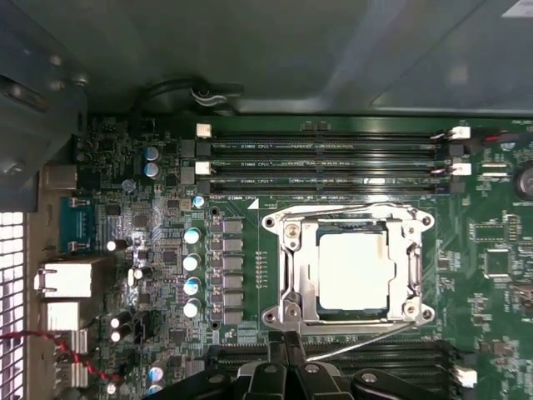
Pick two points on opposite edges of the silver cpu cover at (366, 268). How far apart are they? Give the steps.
Physical size ≈ 8.3 cm
Endpoints: (279, 268), (420, 268)
Size in the image = 420 - 279 = 141 px
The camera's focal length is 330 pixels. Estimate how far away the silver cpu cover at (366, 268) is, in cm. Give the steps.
Distance from the camera = focal length * physical size / size in the image = 330 * 8.3 / 141 = 19.4 cm
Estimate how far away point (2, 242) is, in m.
0.14
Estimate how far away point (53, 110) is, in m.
0.13
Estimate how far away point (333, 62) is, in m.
0.14
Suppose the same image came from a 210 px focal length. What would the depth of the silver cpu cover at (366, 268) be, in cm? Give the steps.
Distance from the camera = focal length * physical size / size in the image = 210 * 8.3 / 141 = 12.4 cm
